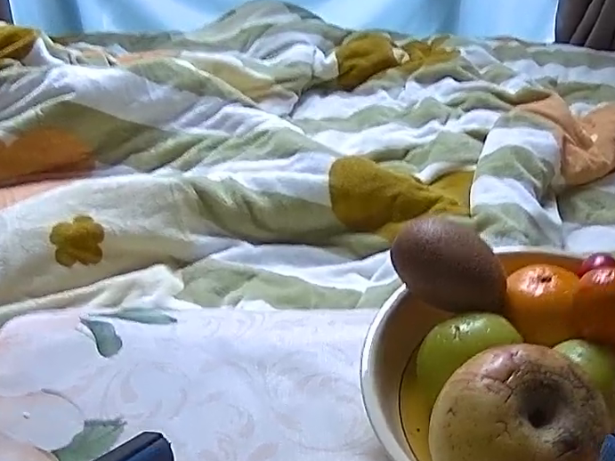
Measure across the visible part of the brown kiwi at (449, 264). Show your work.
True size ≈ 5.5 cm
Opposite edges: (392, 264), (501, 264)
Apparent size = 501 - 392 = 109 px
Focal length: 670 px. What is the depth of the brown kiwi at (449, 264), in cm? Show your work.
Depth = focal length × true size / apparent size = 670 × 5.5 / 109 = 33.8 cm
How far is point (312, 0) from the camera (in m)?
1.415
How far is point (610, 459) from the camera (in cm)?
13.4
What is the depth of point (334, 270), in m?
0.715
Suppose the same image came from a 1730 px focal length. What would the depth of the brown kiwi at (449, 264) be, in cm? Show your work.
Depth = focal length × true size / apparent size = 1730 × 5.5 / 109 = 87.3 cm
